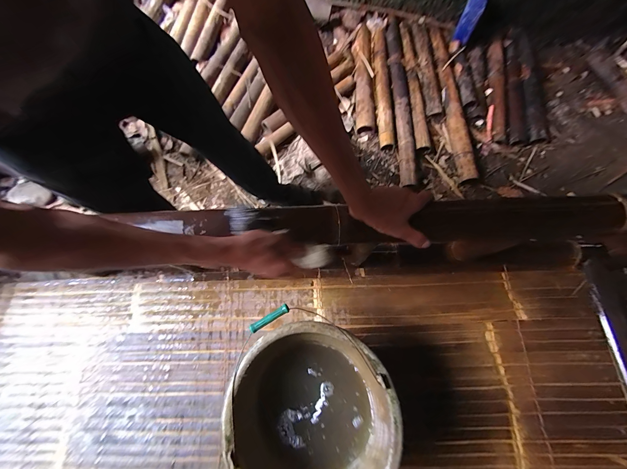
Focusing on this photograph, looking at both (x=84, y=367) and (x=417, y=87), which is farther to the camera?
(x=417, y=87)

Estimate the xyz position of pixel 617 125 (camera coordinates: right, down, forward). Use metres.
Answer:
(1.295, -0.467, 1.190)

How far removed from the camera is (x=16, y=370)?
2.206 ft

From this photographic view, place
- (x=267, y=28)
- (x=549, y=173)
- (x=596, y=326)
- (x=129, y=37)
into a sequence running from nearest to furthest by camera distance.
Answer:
(x=267, y=28)
(x=129, y=37)
(x=596, y=326)
(x=549, y=173)

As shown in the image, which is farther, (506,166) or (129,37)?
(506,166)

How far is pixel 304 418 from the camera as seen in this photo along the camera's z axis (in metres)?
0.52

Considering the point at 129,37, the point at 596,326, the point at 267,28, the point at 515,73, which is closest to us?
the point at 267,28

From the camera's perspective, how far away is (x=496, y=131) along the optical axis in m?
1.22

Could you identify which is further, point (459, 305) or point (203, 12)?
point (203, 12)

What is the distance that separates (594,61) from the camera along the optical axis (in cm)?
132.9

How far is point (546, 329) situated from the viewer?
0.64 meters

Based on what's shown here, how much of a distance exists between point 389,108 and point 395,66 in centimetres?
26.2

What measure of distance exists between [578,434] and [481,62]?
1471 millimetres

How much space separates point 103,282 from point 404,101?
50.73 inches

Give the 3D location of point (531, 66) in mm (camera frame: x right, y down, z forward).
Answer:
(1008, -778, 1290)

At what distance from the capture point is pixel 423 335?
0.65m

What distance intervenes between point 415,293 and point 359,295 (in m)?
0.14

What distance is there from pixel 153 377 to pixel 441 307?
69.7 cm

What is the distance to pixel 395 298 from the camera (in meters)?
0.68

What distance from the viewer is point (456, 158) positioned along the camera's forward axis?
3.875ft

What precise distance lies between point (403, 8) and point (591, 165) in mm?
1136

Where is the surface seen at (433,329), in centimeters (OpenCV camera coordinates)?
(28.0, 22.3, 65.4)

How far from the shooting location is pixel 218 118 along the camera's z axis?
0.66m
